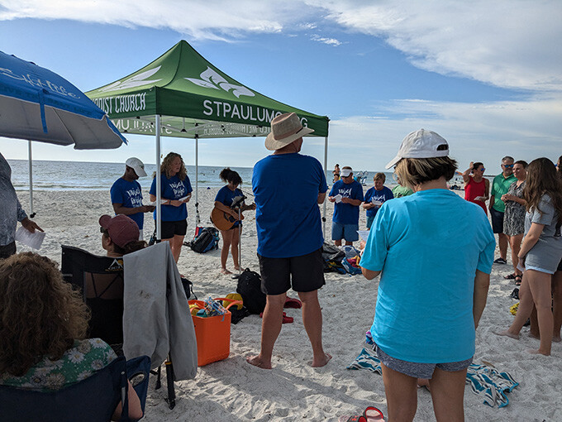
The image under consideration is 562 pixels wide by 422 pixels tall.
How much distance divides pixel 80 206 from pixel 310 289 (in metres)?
13.7

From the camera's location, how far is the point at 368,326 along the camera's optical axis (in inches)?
153

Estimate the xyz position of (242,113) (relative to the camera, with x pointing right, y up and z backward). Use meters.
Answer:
(-0.48, 1.21, -4.67)

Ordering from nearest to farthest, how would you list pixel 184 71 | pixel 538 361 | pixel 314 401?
pixel 314 401 < pixel 538 361 < pixel 184 71

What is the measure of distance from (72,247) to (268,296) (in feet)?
4.54

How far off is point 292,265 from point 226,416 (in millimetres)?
1083

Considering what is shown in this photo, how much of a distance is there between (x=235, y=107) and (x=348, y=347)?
3.00 metres

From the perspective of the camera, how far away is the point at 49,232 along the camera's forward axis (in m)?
8.91

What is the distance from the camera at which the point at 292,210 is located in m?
2.71

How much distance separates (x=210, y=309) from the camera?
302 centimetres

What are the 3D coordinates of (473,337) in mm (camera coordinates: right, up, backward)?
(794, -519, -1544)

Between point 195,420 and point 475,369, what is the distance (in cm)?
214

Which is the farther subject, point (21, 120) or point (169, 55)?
point (169, 55)

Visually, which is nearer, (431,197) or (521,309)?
(431,197)

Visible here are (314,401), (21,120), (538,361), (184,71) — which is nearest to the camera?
(314,401)

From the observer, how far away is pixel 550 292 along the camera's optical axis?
123 inches

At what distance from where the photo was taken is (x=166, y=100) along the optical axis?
3.89m

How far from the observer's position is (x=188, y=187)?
211 inches

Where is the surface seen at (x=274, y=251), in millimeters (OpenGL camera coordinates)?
(-45, -294, -2752)

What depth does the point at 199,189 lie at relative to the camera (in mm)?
27219

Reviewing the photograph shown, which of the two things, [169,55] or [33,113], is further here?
[169,55]

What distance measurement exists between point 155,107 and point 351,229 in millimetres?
3978

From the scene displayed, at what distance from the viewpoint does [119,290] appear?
88.7 inches
